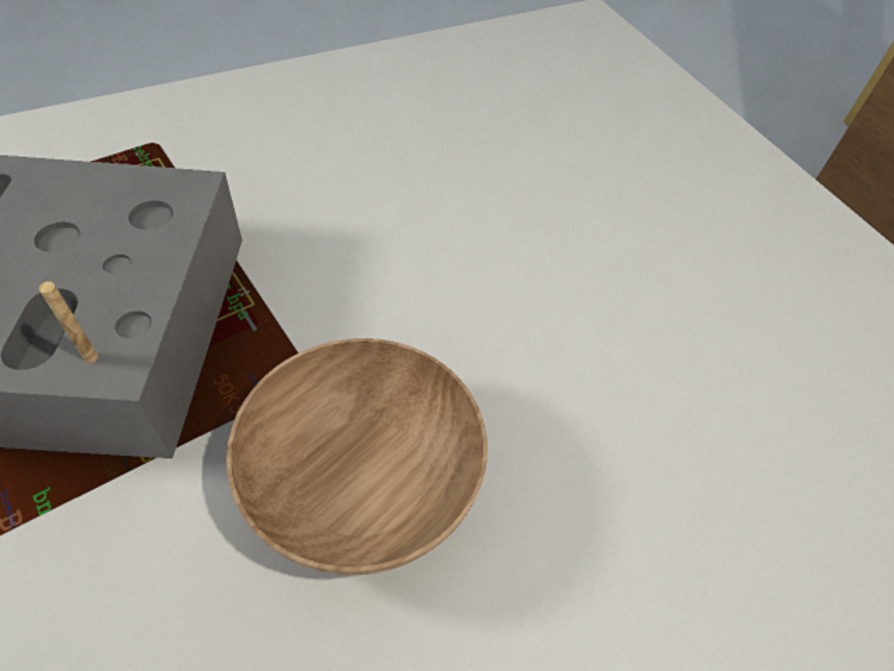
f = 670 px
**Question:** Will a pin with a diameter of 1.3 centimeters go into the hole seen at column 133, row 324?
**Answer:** Yep.

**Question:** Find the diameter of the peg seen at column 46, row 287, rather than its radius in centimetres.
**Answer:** 0.8

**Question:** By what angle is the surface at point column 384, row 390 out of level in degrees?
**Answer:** 44

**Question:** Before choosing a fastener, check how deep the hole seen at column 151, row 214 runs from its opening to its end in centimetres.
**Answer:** 0.6

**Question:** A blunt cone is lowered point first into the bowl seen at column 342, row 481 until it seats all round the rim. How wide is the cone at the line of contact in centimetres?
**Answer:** 15.1

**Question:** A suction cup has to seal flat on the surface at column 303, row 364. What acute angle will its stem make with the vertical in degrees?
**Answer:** 77

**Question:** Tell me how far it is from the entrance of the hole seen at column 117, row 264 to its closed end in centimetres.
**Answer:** 0.3

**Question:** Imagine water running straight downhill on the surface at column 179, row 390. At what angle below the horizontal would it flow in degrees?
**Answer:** 90

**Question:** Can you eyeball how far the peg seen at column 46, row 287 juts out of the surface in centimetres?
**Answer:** 6.4

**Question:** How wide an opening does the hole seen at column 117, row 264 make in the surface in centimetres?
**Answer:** 1.8

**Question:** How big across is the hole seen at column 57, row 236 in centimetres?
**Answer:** 2.9

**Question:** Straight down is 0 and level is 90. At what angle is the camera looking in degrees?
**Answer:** 37

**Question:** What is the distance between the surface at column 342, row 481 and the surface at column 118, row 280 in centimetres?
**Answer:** 19.8

